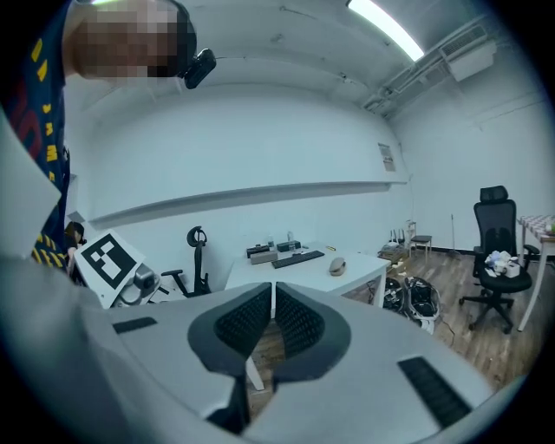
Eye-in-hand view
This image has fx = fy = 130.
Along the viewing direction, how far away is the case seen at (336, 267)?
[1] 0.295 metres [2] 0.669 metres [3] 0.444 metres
2
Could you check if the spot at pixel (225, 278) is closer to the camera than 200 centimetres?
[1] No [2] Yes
2
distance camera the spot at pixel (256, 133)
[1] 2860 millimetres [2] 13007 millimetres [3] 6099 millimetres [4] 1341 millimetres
4
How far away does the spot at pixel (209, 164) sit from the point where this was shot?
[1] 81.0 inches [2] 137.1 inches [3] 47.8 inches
3
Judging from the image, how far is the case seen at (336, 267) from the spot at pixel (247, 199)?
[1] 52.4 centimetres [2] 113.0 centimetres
2
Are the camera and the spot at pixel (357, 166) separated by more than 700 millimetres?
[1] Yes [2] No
1
